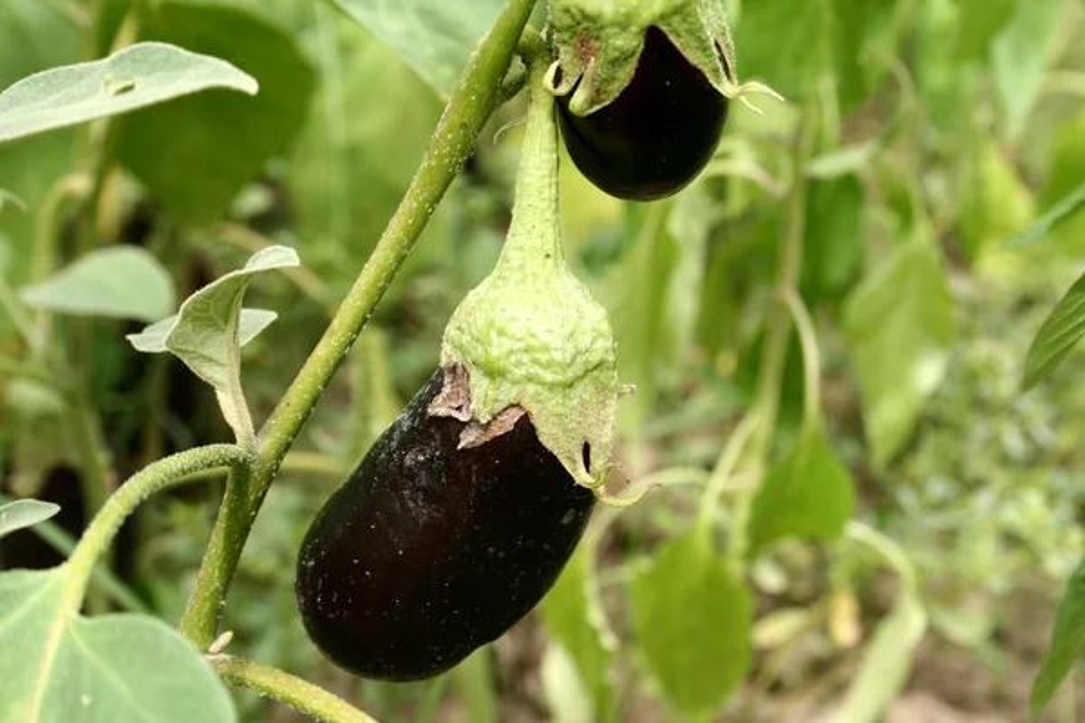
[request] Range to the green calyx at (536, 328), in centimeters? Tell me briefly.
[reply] From where the picture was taken, the green calyx at (536, 328) is about 44.6 centimeters away.
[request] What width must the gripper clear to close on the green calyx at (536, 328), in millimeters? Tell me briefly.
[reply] The green calyx at (536, 328) measures 40 millimeters across.
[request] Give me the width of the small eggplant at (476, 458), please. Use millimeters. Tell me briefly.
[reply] The span of the small eggplant at (476, 458) from edge to edge is 60 millimeters.
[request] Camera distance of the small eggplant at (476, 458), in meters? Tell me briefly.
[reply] The camera sees the small eggplant at (476, 458) at a depth of 0.441 meters.
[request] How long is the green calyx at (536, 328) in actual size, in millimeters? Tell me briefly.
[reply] The estimated length of the green calyx at (536, 328) is 103 millimeters.
